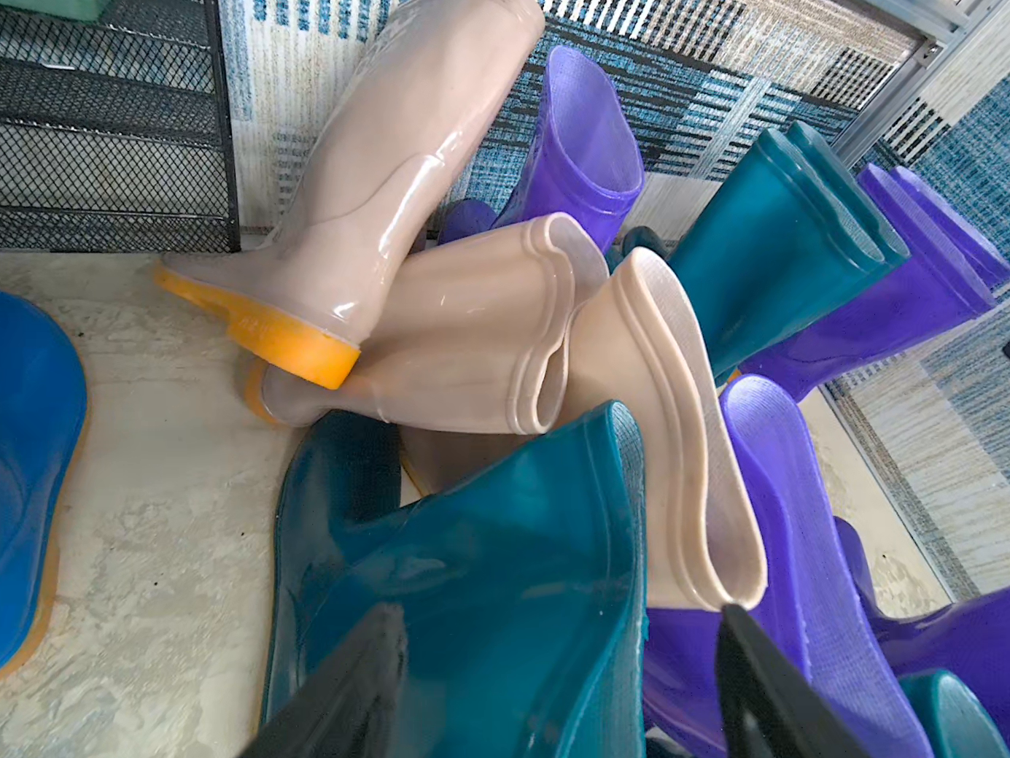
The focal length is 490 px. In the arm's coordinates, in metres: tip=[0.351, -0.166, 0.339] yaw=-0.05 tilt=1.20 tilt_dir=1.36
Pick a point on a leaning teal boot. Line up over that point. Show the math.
Leaning teal boot: at (491, 573)
Where the gripper would land: (373, 742)
Error right in the image ≈ 0.022 m
Error up in the image ≈ 0.053 m
Image right, in the arm's axes = (cos(yaw), sin(yaw)) = (cos(-0.05), sin(-0.05)) = (0.999, -0.050)
Image up, in the arm's axes = (-sin(yaw), cos(yaw)) = (0.050, 0.999)
Move = error right · image right + error up · image up = 0.022 · (0.999, -0.050) + 0.053 · (0.050, 0.999) = (0.025, 0.052) m
Target = tip + move = (0.351, -0.166) + (0.025, 0.052) = (0.376, -0.114) m
Length of the move = √(0.025² + 0.052²) = 0.058 m
Lined up already (within 0.02 m)? 0.058 ≥ 0.02, so no
